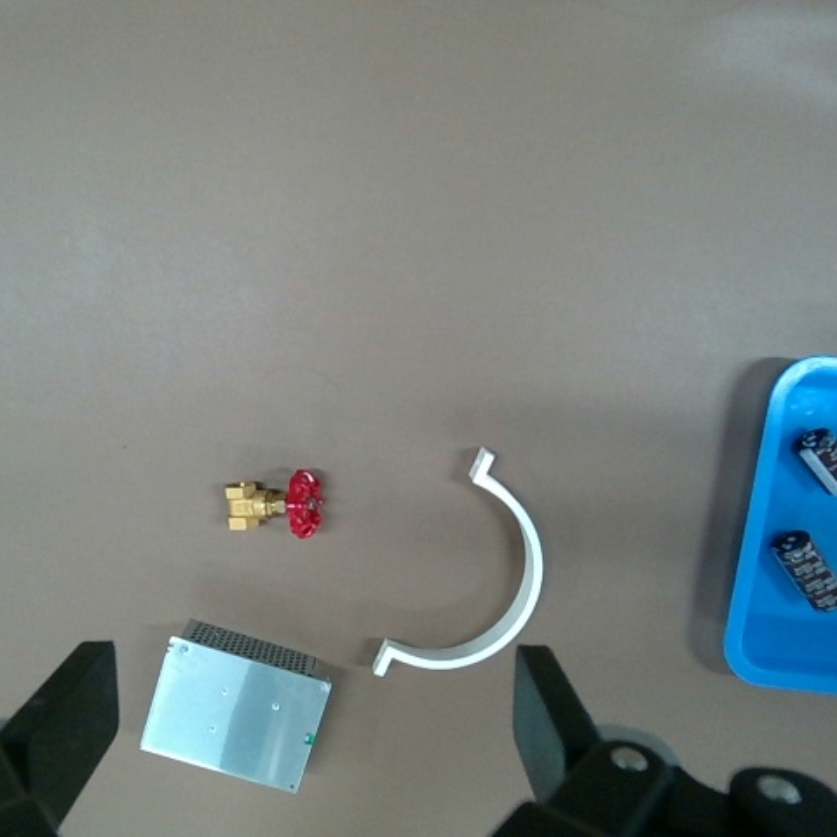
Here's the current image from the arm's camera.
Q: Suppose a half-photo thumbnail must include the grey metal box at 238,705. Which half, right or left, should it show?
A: left
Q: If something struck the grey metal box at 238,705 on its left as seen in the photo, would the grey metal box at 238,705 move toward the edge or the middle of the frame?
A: the middle
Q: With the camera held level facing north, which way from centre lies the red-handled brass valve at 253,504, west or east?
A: west
